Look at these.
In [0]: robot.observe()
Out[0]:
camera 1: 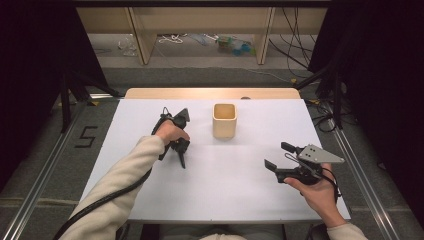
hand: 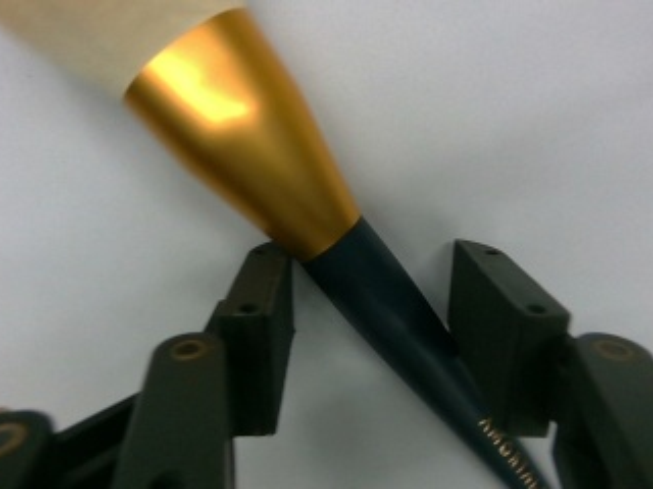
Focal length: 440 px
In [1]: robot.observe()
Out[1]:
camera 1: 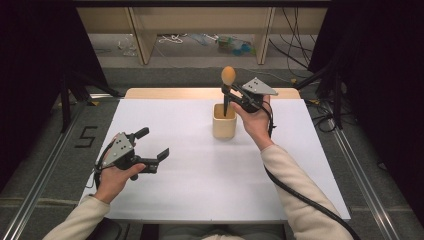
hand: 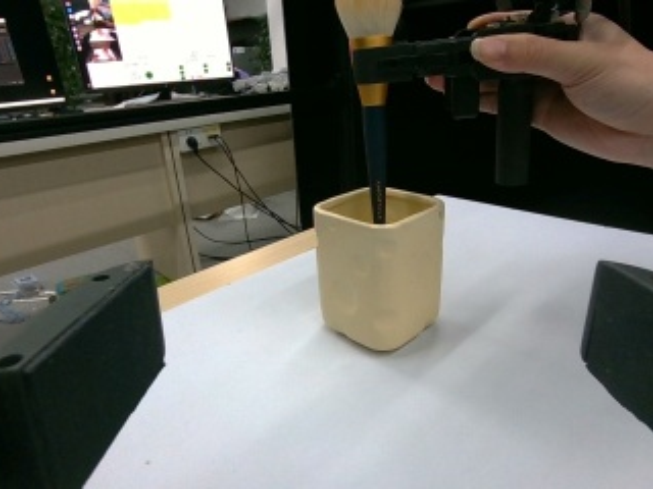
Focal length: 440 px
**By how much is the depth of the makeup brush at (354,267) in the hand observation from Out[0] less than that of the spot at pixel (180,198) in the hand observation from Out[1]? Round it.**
150 centimetres

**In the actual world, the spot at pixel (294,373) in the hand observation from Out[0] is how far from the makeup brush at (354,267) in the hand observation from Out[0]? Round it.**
4 centimetres

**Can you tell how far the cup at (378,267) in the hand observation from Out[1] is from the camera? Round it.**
31 centimetres

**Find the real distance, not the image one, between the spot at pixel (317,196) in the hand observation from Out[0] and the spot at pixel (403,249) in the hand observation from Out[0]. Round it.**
3 centimetres

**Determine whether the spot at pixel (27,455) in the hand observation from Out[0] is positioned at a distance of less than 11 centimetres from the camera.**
Yes

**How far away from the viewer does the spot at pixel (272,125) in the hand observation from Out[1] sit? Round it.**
174 centimetres

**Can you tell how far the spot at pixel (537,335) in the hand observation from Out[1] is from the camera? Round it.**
35 centimetres

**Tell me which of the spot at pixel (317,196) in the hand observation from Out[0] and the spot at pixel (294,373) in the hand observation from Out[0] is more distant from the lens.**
The spot at pixel (294,373) in the hand observation from Out[0]

